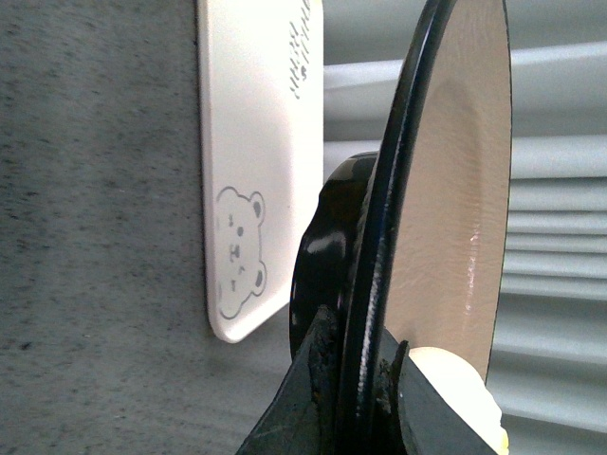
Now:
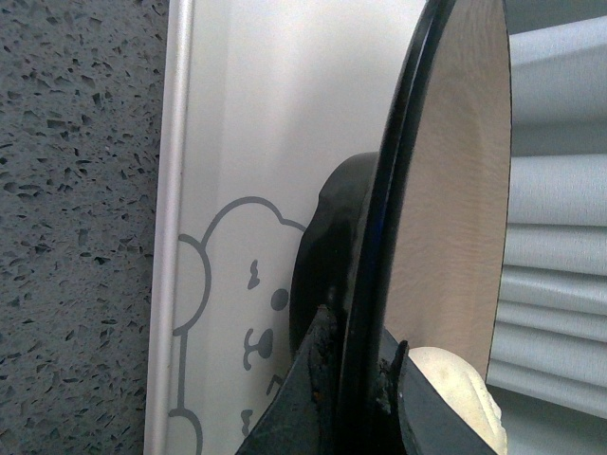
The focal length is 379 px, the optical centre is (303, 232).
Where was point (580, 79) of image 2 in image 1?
[378, 99]
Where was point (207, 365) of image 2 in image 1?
[221, 257]
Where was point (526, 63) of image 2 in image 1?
[350, 87]
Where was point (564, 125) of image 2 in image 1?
[373, 123]
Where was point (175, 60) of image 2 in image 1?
[208, 139]
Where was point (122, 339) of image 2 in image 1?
[197, 246]
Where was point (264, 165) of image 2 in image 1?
[231, 172]
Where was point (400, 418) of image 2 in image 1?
on the gripper
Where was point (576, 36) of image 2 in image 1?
[373, 74]
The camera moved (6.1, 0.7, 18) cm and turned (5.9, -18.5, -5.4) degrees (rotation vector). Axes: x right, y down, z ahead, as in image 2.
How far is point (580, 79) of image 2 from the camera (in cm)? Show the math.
Match in image 1: (378, 99)
Lens distortion: small
Corrected for the turn = (378, 99) rotated by (-5.9, 18.5, 5.4) degrees = (526, 142)
Shift in y = 142 − 79 = 63 px
Pixels from centre = 142 − 232 = -90 px
Depth = (focal length × move down − pixels from centre × move ahead) ÷ shift = (379 × 0.7 − (-90) × 18) ÷ 63 = (265.3 − (-1620)) ÷ 63 = 1885.3 ÷ 63 = 29.9 cm
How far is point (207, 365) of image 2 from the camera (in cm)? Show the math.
Match in image 1: (221, 257)
Lens distortion: small
Corrected for the turn = (221, 257) rotated by (-5.9, 18.5, 5.4) degrees = (341, 294)
Shift in x = 341 − 207 = 134 px
Pixels from centre = 341 − 303 = 38 px
Depth = (focal length × move right − pixels from centre × move ahead) ÷ shift = (379 × 6.1 − 38 × 18) ÷ 134 = (2311.9 − 684) ÷ 134 = 1627.9 ÷ 134 = 12.1 cm
